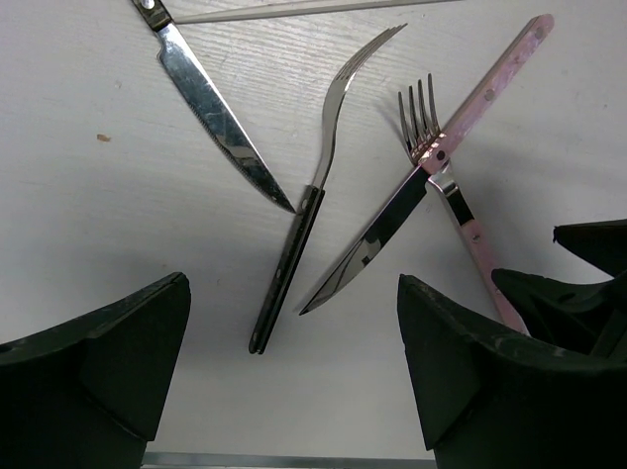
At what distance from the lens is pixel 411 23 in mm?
224

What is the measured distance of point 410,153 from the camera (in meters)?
0.243

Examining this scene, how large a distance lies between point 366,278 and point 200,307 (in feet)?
0.360

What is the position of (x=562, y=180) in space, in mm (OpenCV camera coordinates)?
(172, -37, 271)

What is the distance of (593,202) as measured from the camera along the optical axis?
281mm

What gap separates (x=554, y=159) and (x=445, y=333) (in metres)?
0.227

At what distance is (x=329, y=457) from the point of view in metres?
0.295

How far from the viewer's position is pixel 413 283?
12.9cm

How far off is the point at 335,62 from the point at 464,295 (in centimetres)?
18.0

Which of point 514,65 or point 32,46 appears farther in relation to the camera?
point 514,65

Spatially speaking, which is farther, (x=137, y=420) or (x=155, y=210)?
(x=155, y=210)

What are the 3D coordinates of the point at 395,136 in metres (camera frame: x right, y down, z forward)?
(0.050, -0.060, 0.240)

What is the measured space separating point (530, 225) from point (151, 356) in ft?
0.858

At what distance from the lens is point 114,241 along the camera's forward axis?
22.3cm

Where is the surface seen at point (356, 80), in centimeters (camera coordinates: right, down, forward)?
(2.5, -8.9, 22.6)

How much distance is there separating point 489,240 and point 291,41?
0.184 metres

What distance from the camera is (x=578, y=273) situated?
29.5 centimetres

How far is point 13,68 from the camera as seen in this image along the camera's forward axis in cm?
19.2

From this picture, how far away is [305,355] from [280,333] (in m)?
0.025

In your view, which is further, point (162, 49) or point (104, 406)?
point (162, 49)

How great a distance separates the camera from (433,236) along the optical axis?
10.33 inches

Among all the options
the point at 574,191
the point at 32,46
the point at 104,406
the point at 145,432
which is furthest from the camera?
the point at 574,191

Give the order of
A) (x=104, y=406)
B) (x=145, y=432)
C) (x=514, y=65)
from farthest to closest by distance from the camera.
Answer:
(x=514, y=65)
(x=145, y=432)
(x=104, y=406)
